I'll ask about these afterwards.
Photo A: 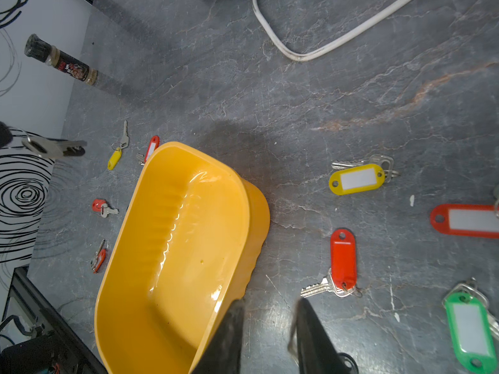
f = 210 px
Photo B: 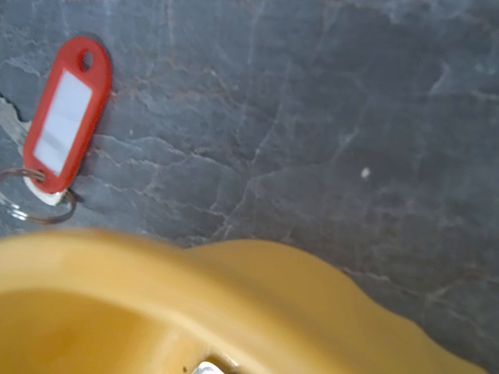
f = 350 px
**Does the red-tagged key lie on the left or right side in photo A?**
right

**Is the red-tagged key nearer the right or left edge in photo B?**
left

